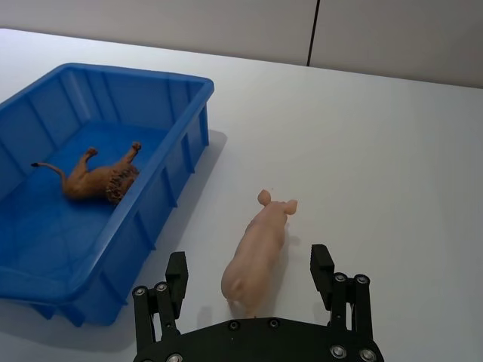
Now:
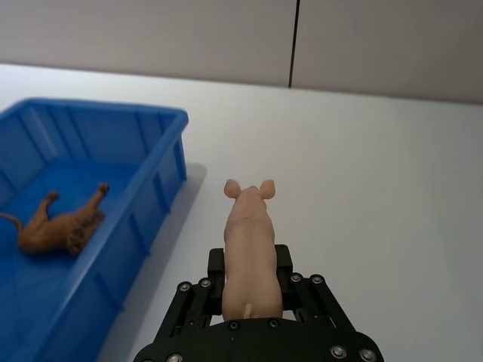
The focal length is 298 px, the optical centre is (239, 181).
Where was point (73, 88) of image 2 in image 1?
[101, 57]
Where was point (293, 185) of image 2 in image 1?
[306, 155]
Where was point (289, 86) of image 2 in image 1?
[307, 64]
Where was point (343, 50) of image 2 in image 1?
[363, 30]
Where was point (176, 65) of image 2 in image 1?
[199, 39]
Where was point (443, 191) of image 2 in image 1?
[446, 167]
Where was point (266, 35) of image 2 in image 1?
[288, 12]
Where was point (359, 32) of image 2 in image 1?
[380, 13]
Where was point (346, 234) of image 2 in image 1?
[352, 200]
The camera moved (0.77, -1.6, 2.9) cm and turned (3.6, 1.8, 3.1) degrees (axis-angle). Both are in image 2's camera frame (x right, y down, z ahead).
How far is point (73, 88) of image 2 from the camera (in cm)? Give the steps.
In image 1: (101, 57)
Lens distortion: small
Corrected for the turn = (101, 57) rotated by (-3.6, -1.8, -3.1) degrees = (87, 84)
Disparity in x = 87 - 73 = 14 px
Pixels from centre = 87 - 239 = -152 px
Depth = (focal length * move right - pixels from centre * move ahead) / disparity = (298 * 0.77 - (-152) * 2.9) / 14 = (229.46 - (-440.8)) / 14 = 670.26 / 14 = 47.9 cm
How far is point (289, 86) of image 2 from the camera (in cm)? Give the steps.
In image 1: (307, 64)
Lens distortion: small
Corrected for the turn = (307, 64) rotated by (-3.6, -1.8, -3.1) degrees = (290, 83)
Disparity in y = 83 - 86 = -3 px, too small to triangulate
Depth ≈ 48.8 cm
